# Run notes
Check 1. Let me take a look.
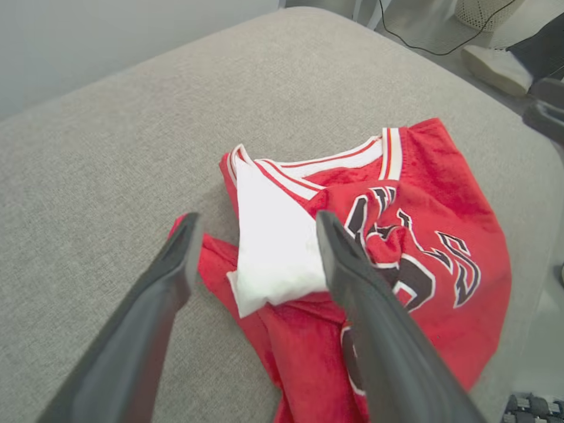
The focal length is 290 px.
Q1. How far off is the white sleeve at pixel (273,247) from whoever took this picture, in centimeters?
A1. 15.7

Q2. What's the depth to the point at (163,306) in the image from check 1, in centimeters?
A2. 6.9

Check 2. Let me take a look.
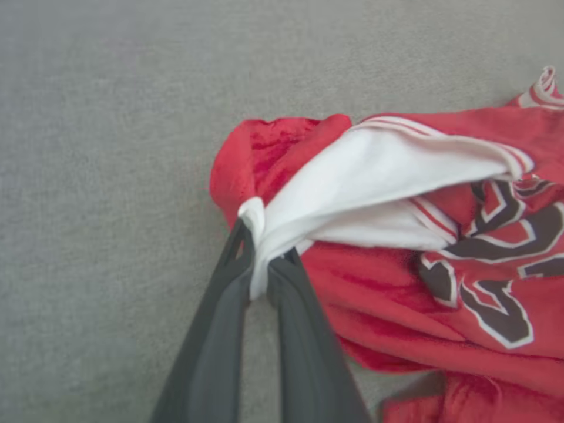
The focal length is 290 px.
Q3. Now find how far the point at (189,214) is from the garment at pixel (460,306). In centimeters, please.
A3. 15.1

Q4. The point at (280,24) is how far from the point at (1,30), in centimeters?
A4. 22.8

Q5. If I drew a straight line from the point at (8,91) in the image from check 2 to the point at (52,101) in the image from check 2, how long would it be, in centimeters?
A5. 3.2

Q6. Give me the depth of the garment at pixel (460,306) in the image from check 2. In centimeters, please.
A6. 15.4

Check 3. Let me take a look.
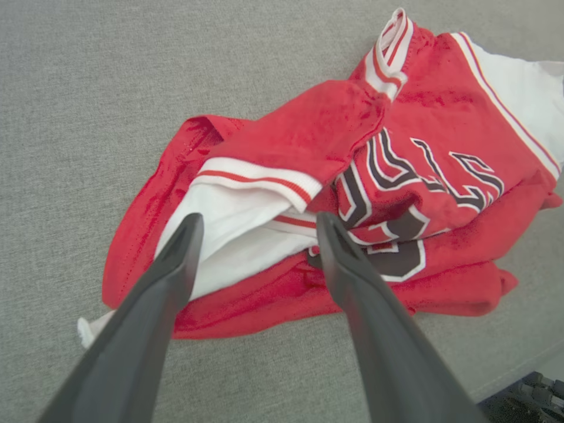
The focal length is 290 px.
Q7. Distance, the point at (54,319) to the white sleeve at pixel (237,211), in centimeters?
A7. 12.0

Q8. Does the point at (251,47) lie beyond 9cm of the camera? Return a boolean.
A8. True

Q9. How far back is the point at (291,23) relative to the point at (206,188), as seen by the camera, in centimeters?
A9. 12.4

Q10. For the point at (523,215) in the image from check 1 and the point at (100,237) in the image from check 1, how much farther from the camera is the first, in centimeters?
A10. 11.9

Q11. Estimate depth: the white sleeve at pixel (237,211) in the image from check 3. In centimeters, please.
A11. 12.8

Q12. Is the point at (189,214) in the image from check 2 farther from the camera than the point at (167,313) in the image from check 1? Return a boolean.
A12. True

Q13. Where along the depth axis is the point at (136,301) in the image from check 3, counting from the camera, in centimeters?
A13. 6.6

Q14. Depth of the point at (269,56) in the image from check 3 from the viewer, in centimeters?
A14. 23.5

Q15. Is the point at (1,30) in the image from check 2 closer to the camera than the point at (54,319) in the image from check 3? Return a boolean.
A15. False

